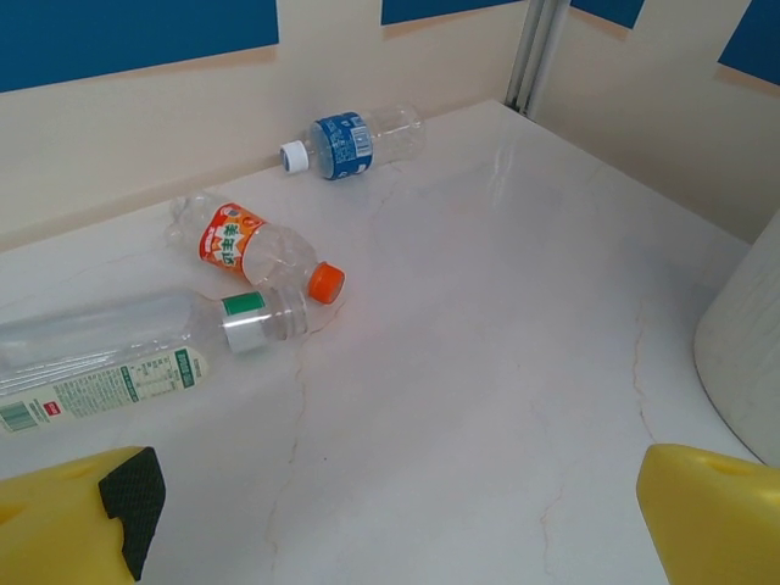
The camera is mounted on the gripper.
From the hand's current position, the orange cap is to the left.
From the hand's current position, the white printed label is to the left.
Measured along the approach axis, the fingertips are short of the white printed label by seventeen centimetres.
Ignoring sideways offset, the orange cap is ahead of the fingertips along the gripper's axis by twenty-seven centimetres.
